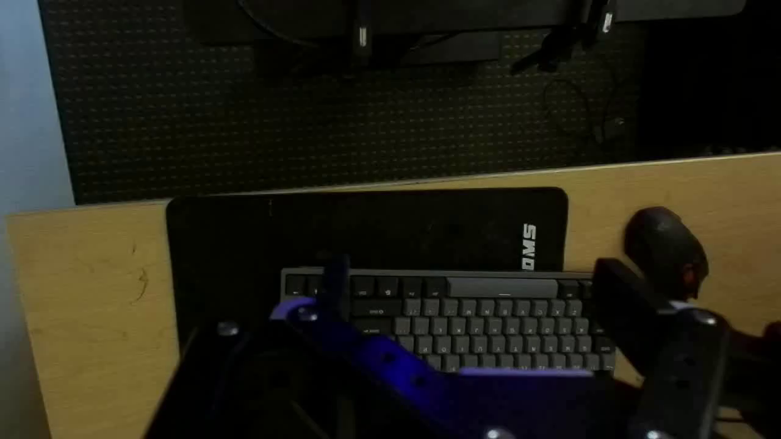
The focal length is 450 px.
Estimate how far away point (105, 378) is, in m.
0.441
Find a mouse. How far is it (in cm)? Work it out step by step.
Pixel: (665, 251)
Edges: (634, 213), (698, 291)
Size in pixels = √((698 - 634)² + (291 - 213)²) = 101 px
True size ≈ 10.2 cm
Depth = focal length × true size / size in pixels = 450 × 10.2 / 101 = 45.4 cm
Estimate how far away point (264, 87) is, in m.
1.097
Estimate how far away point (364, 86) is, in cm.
112.2
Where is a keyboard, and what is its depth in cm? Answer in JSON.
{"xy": [500, 323], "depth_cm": 46.9}
